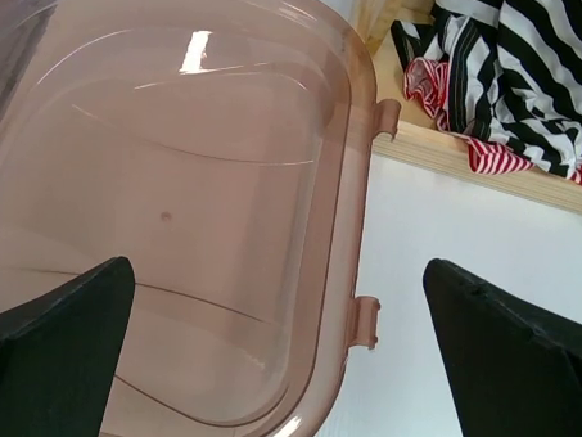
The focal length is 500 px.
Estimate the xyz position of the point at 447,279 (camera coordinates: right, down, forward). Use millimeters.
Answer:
(42, 16, 133)

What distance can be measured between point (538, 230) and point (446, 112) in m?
0.167

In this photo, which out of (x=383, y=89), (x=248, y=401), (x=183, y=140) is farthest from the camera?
(x=383, y=89)

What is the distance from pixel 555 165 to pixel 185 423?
0.415 m

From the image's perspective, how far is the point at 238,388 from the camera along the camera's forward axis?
428 millimetres

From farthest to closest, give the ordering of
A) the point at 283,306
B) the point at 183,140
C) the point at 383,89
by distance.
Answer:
the point at 383,89 > the point at 183,140 > the point at 283,306

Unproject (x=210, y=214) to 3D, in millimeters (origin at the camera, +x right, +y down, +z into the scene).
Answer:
(-78, -5, 486)

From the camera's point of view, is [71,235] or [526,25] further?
[526,25]

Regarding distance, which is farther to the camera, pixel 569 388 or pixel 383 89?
pixel 383 89

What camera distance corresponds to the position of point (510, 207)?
0.558m

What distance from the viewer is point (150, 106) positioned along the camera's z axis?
0.511 meters

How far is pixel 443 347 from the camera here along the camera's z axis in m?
0.137

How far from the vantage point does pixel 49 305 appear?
10.4 cm

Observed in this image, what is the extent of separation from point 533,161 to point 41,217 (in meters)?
0.474

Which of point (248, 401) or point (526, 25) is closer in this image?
point (248, 401)

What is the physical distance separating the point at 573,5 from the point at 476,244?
252mm

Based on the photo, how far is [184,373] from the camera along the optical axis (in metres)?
0.417

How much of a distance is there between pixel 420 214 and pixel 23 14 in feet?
1.366

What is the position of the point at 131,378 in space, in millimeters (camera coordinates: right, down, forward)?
(-126, 127, 398)

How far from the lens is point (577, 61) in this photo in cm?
49.9

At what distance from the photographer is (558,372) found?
8.1 centimetres

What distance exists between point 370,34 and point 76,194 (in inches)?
13.21

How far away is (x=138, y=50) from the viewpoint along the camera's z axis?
19.90 inches
